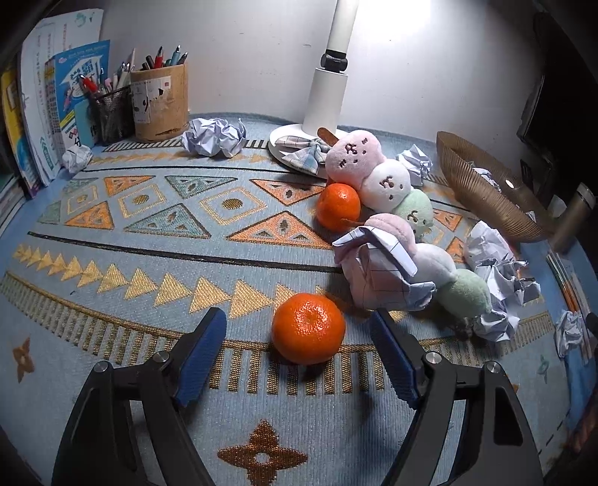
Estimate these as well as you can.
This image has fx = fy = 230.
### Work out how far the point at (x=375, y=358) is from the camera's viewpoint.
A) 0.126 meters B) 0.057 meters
A

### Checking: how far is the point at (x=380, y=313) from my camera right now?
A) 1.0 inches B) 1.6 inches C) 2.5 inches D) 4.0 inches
D

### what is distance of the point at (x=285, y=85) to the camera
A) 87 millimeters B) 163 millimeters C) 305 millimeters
C

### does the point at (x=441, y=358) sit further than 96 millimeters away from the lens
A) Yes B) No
B

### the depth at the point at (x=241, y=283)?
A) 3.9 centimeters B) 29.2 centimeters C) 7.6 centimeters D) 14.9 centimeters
D

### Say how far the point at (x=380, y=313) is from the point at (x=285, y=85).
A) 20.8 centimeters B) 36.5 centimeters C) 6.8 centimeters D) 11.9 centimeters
B

